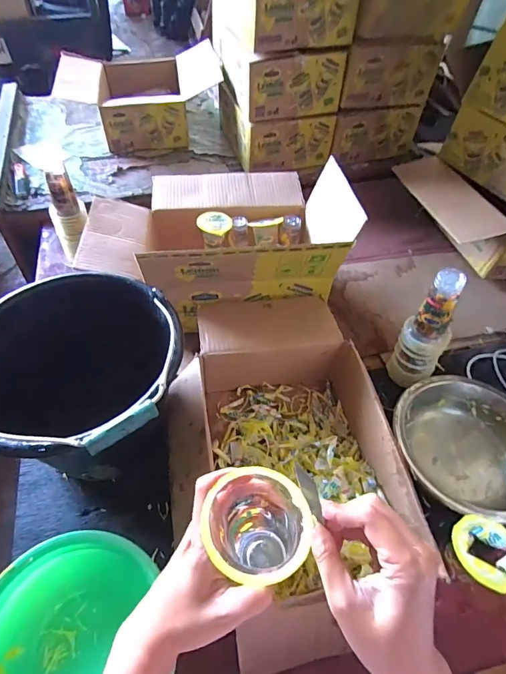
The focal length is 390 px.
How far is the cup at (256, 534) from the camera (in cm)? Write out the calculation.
Edges: (256, 466), (256, 587)
Actual size ≈ 9.6 cm
Apparent size = 587 - 466 = 121 px
Distance from the camera = focal length · actual size / apparent size = 390 · 9.6 / 121 = 30.9 cm
